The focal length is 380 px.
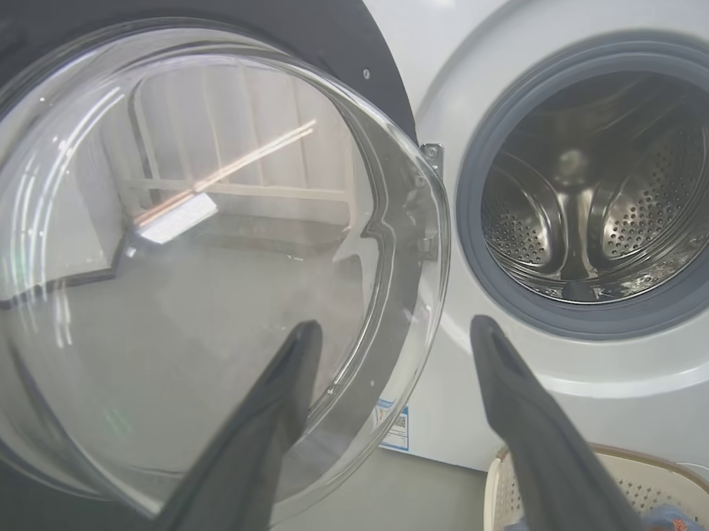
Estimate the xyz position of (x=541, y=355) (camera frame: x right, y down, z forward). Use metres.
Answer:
(0.257, 0.125, 0.482)

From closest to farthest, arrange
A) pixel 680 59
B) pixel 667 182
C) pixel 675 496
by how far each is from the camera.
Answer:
pixel 680 59, pixel 675 496, pixel 667 182

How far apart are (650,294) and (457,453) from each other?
0.38 meters

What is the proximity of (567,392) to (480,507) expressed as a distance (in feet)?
0.82

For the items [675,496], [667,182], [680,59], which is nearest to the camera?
[680,59]

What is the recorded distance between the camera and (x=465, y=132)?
1.382ft

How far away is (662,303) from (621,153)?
374mm

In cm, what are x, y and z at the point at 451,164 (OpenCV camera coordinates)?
(11.4, -11.8, 43.7)

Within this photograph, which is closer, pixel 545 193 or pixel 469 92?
pixel 469 92

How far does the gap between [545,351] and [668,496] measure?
265mm

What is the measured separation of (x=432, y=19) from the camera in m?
0.38

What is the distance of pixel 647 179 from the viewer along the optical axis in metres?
0.64

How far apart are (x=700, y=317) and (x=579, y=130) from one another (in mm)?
414

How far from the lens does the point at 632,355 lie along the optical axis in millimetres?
433

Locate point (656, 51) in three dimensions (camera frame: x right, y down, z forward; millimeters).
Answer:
(286, -206, 324)

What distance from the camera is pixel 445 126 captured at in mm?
426

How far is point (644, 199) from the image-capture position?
25.75 inches

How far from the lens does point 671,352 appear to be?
411mm

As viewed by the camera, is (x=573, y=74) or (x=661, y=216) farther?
(x=661, y=216)

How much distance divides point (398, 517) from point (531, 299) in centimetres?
39.8

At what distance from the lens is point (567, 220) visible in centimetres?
72.0

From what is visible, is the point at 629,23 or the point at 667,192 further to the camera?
the point at 667,192

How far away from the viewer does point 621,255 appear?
0.70 meters
